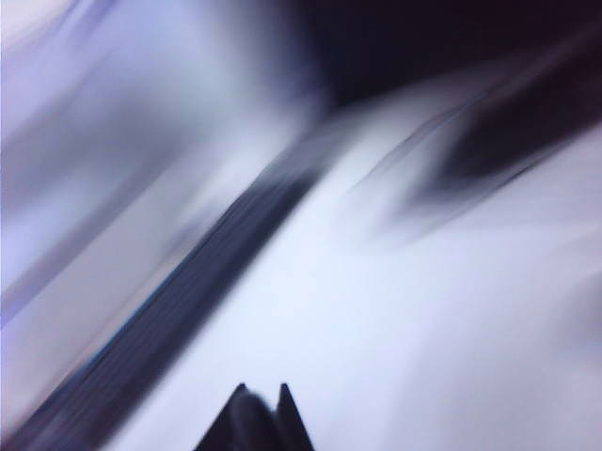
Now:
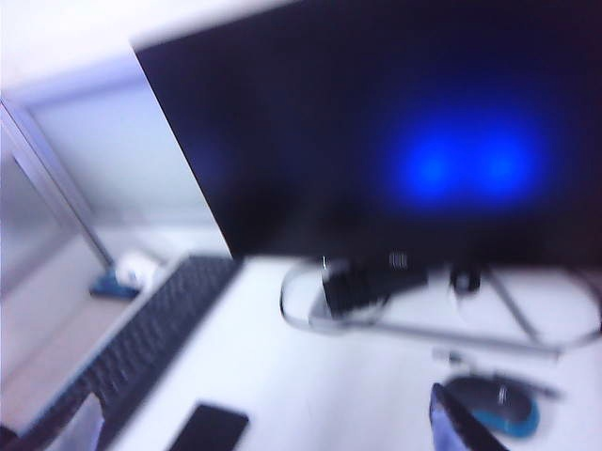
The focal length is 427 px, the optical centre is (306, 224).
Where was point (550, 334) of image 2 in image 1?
out of view
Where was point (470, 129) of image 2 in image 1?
out of view
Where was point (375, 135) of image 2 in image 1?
out of view
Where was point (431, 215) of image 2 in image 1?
out of view
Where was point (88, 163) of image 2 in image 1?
[144, 99]
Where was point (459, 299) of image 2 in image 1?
out of view
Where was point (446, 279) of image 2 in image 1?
out of view
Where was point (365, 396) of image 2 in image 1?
[484, 315]
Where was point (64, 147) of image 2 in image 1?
[119, 87]
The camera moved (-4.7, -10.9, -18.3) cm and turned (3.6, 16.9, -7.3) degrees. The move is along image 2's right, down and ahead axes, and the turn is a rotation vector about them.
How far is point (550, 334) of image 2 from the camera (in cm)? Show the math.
In image 1: out of view, so can't triangulate
Depth by eye ≈ 50.3 cm
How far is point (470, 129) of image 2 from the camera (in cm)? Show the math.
In image 1: out of view, so can't triangulate
Depth by eye ≈ 40.5 cm
